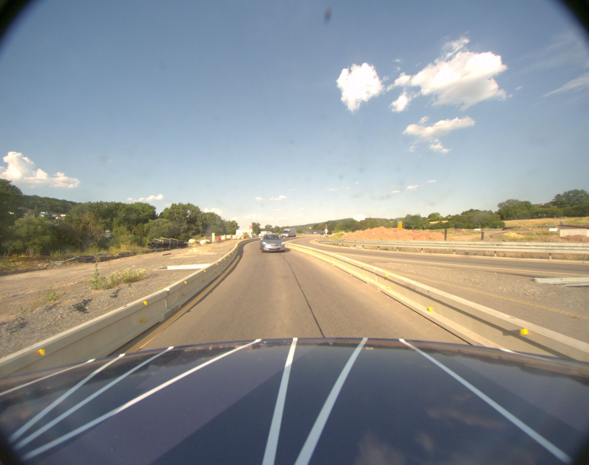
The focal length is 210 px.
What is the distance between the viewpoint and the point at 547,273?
7.65 metres

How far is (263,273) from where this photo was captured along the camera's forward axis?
336 inches

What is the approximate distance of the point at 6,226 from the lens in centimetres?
7224

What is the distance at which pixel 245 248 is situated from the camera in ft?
68.4

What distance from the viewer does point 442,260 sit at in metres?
12.0

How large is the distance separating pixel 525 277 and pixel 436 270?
8.12 feet

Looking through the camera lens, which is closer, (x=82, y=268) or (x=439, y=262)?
(x=439, y=262)

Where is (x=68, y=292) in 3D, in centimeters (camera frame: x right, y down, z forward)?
(-790, 198, 717)

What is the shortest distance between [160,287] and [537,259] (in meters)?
19.4

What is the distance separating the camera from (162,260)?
576 inches

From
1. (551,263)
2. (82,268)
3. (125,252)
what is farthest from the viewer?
(125,252)

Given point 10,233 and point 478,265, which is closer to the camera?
point 478,265

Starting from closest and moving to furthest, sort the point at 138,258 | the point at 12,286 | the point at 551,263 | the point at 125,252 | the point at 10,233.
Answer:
the point at 12,286 < the point at 551,263 < the point at 138,258 < the point at 125,252 < the point at 10,233

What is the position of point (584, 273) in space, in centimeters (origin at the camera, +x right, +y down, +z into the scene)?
(1089, 144, 781)

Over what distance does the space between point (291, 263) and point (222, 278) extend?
4047mm

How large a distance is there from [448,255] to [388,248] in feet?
15.8

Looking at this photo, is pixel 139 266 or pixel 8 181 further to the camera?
pixel 8 181

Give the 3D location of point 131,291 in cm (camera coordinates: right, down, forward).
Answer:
(-512, 176, 644)

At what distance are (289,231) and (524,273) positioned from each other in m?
45.6

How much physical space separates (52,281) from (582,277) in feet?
66.1

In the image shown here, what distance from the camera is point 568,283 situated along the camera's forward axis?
5.38 metres

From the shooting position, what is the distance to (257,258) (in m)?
13.1

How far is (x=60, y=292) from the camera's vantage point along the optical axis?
7188 millimetres
